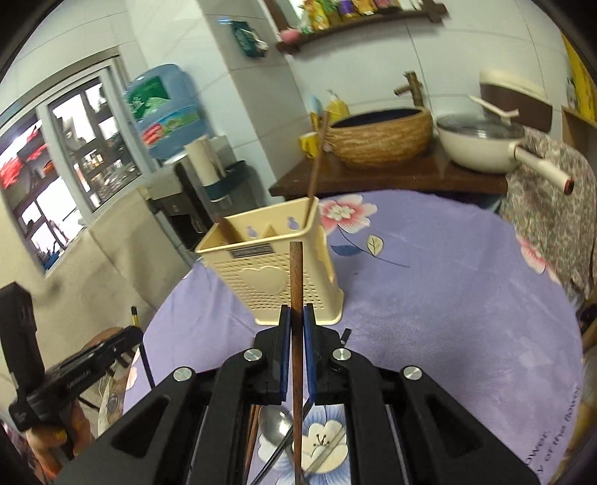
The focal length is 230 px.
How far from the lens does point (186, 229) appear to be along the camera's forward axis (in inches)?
37.48

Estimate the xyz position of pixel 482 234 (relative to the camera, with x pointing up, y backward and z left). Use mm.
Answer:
(30, -286, -304)

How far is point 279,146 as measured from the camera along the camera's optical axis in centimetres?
85.8

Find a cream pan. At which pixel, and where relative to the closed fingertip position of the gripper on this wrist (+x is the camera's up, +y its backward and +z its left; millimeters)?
(481, 146), offset (286, -233, -430)

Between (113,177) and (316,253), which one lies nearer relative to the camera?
(316,253)

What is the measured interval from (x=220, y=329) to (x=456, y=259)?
0.390 meters

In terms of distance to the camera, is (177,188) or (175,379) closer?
(175,379)

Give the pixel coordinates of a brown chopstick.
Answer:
(297, 276)

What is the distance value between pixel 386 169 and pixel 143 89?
895mm

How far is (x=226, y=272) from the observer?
265mm

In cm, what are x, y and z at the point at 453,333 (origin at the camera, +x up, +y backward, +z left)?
(-9.4, -21.0, -18.1)

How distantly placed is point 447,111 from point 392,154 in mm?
466

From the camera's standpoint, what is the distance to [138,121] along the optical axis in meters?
0.612

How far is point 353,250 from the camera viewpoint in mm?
390

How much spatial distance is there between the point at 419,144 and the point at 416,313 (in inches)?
20.89

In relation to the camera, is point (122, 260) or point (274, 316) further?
point (122, 260)

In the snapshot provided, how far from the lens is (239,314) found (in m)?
0.366

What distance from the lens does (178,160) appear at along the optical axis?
26.33 inches

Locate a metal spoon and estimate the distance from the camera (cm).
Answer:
(276, 429), 20.0 cm

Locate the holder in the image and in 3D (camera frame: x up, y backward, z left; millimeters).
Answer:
[261,276], at (-27, -254, 41)

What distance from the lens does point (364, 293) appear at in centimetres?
31.5
